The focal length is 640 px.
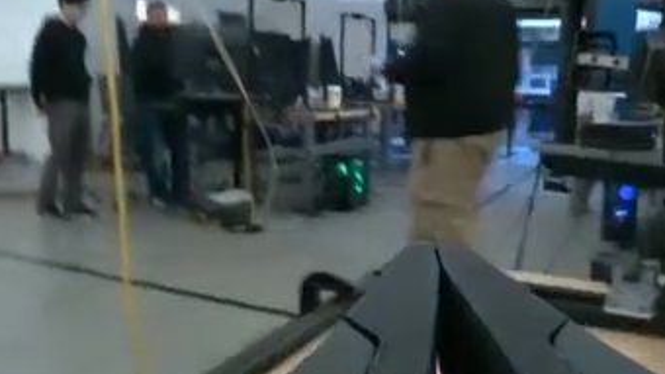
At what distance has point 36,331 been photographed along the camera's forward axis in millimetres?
2813

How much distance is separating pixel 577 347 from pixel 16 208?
5618 millimetres

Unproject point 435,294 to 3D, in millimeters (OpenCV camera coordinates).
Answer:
(14, 15, 87)

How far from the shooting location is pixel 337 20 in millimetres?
5561

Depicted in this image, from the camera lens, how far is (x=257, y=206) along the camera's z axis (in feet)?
16.06

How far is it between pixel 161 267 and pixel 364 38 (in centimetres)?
288.6

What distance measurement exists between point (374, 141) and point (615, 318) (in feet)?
16.26

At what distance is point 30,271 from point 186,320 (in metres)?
1.24

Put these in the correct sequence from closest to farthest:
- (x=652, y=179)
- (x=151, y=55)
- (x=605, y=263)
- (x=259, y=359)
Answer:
(x=259, y=359)
(x=652, y=179)
(x=605, y=263)
(x=151, y=55)

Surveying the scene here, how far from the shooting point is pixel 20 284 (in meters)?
3.37

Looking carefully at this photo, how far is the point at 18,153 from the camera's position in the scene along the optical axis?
565.3cm

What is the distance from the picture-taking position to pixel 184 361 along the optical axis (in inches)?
99.55

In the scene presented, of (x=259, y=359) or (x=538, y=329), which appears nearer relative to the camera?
(x=538, y=329)

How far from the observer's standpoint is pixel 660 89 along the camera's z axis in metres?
0.48

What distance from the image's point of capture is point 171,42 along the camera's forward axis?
14.858 feet

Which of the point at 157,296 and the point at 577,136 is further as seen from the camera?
the point at 157,296

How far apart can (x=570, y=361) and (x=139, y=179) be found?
211.19 inches

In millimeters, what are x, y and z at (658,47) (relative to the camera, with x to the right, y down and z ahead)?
(242, -103, 451)

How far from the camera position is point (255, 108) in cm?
483.1

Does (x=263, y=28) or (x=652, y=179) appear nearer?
(x=652, y=179)

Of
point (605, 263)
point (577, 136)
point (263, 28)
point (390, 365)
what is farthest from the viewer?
point (263, 28)

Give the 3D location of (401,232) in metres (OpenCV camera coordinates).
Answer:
(0.487, 0.307, 4.400)

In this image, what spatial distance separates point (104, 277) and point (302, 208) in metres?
1.84
